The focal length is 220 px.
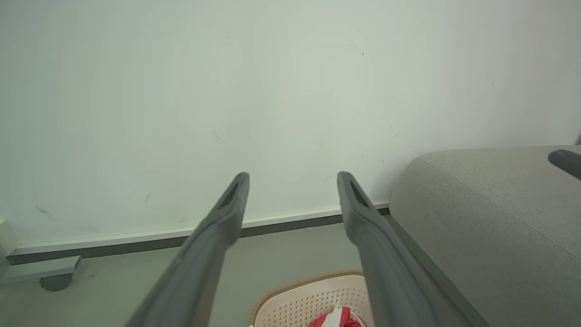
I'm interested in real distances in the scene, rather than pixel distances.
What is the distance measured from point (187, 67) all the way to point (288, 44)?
23.9 cm

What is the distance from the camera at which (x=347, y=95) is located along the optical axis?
2.053 ft

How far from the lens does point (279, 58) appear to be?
0.54 meters

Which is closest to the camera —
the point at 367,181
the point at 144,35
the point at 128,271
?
the point at 144,35

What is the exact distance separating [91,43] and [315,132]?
54.3 cm

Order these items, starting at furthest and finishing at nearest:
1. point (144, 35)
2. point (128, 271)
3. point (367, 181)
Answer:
point (367, 181)
point (128, 271)
point (144, 35)

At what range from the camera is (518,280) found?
393mm

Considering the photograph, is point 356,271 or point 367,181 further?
point 367,181

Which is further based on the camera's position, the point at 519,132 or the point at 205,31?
the point at 519,132

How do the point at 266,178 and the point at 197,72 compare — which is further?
the point at 266,178

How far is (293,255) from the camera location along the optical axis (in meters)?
0.70

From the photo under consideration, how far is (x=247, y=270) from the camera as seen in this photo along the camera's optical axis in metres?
0.64

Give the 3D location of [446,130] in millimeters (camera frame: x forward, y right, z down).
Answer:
(789, 562, -159)

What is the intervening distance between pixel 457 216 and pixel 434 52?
0.48 meters

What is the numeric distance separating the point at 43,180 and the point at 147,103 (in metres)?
0.31

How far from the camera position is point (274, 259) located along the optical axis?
68.1 cm

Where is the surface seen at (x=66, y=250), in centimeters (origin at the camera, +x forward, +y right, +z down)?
(56.8, -60.8, 20.5)

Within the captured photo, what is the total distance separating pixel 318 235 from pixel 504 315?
497 mm

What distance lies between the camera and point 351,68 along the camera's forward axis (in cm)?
59.6

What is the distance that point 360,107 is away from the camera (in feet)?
2.14

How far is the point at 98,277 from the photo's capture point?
56.8cm

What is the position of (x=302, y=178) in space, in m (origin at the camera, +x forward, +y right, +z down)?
(0.709, 0.038, 0.014)

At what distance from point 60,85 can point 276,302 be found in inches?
24.83
